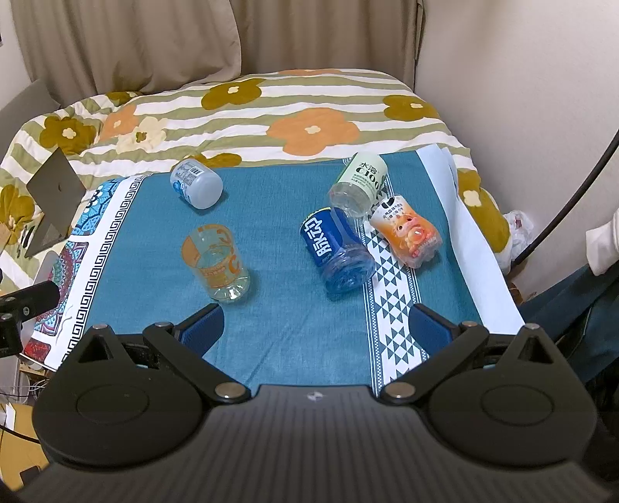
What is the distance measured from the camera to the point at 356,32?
1190 millimetres

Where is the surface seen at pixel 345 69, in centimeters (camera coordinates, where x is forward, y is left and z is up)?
(125.5, -15.8, 83.6)

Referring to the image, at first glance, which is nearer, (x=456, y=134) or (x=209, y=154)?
(x=209, y=154)

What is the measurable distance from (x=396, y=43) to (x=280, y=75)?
0.66 m

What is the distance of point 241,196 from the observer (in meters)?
0.45

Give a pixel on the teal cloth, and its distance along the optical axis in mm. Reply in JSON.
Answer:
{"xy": [294, 341], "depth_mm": 304}

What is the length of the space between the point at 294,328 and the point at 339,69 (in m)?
1.34

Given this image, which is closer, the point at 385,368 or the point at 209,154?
the point at 385,368

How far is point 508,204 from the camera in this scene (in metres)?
0.79

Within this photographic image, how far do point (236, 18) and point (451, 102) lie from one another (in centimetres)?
104.8

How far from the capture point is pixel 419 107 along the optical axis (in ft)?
3.11

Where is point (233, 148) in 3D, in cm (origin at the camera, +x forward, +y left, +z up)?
(84.1, 24.8, 27.6)

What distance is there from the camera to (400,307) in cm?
32.3

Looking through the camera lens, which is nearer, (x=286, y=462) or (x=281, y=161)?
(x=286, y=462)

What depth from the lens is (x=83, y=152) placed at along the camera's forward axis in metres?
0.93

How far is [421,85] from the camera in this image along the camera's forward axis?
4.067 ft

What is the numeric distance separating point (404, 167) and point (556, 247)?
0.55 metres

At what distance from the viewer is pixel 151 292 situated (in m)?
0.34
